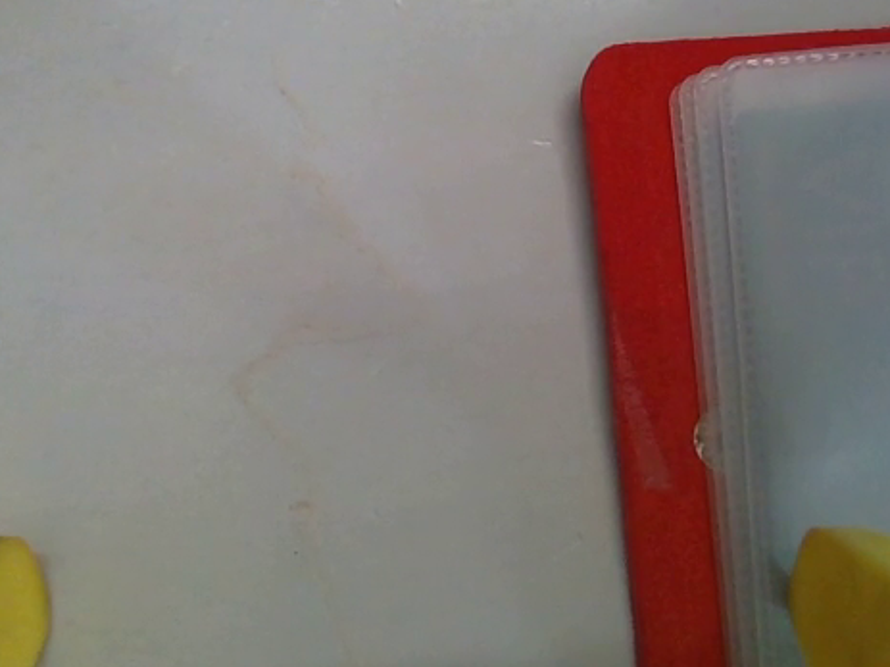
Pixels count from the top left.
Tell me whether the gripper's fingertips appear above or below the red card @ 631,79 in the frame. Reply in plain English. The gripper's fingertips appear below the red card @ 631,79 in the frame.
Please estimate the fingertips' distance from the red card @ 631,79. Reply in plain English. The Euclidean distance from the gripper fingertips to the red card @ 631,79 is 70mm.
